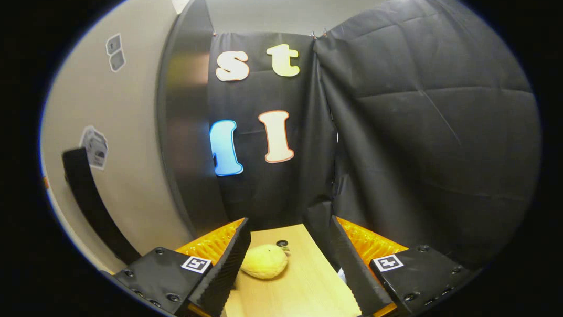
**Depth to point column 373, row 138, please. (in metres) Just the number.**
0.647

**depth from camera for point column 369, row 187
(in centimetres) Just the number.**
67.7

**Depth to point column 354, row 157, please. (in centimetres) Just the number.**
75.8

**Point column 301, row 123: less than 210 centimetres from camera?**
yes

